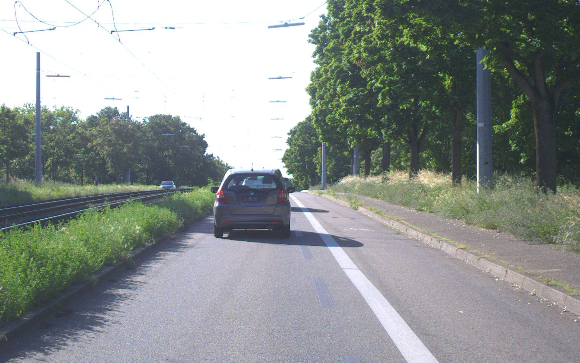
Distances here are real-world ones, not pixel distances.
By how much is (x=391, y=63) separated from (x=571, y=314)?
2568 centimetres

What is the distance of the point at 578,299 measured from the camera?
1162 cm

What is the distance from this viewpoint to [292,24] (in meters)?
45.1

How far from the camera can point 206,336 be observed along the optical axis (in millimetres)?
9357

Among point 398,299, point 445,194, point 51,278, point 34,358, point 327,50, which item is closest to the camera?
point 34,358

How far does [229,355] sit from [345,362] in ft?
3.09

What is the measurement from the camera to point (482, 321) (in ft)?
34.9

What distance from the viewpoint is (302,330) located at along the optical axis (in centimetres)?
962

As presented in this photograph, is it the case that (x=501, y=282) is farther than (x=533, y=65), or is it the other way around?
(x=533, y=65)

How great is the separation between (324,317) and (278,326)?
2.45 feet

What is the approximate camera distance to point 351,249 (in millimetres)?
19631

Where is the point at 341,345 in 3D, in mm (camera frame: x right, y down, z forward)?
(468, 1455, 9030)

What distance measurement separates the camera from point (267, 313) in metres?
10.8

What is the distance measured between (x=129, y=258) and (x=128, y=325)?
17.7ft

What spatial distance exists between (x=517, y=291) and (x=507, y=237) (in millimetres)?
7546

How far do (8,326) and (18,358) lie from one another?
0.80m

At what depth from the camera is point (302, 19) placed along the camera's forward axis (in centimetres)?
4513

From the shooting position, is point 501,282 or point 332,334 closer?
point 332,334

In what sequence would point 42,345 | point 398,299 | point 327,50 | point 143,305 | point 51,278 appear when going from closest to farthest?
point 42,345 → point 51,278 → point 143,305 → point 398,299 → point 327,50

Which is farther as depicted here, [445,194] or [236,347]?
[445,194]

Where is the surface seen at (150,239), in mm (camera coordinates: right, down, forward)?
(-2423, 1076, 18203)

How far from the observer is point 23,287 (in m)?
9.38

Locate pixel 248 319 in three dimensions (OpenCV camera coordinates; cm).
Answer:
(-39, 141, 1040)
